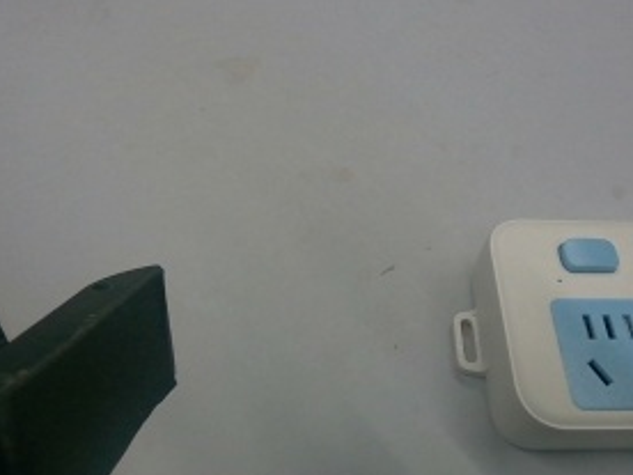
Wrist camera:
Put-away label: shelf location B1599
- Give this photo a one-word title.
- Electricity
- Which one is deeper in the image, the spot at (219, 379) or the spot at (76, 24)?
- The more distant is the spot at (76, 24).
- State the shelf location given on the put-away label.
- B1599
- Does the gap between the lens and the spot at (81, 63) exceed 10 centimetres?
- Yes.
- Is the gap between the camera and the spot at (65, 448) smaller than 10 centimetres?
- Yes.
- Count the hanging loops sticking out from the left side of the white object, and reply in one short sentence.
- There is one loop.
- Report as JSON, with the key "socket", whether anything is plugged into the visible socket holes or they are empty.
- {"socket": "empty"}
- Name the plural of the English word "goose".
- Geese
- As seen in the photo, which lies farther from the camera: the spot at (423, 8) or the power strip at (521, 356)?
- The farther one is the spot at (423, 8).
